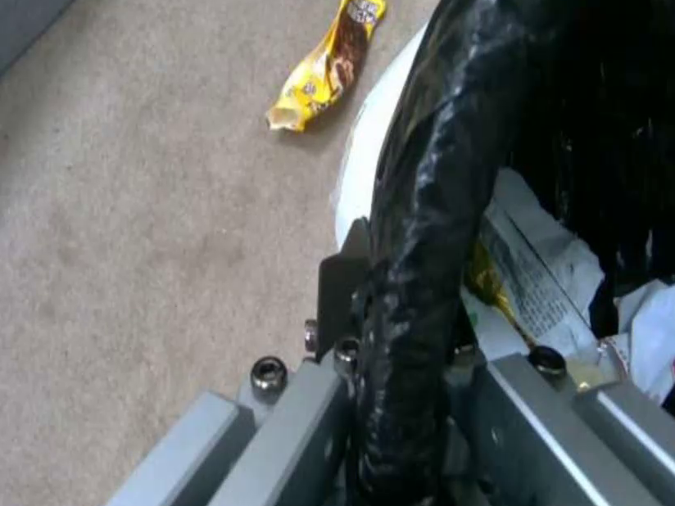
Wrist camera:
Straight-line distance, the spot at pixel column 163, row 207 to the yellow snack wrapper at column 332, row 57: 23 centimeters.
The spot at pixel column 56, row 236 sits 45 centimeters from the camera.
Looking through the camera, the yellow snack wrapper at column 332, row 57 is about 46 centimeters away.
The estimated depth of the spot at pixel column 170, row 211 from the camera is 44 centimeters.
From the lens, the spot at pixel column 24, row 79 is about 51 centimeters away.
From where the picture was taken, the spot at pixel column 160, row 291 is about 42 centimeters away.
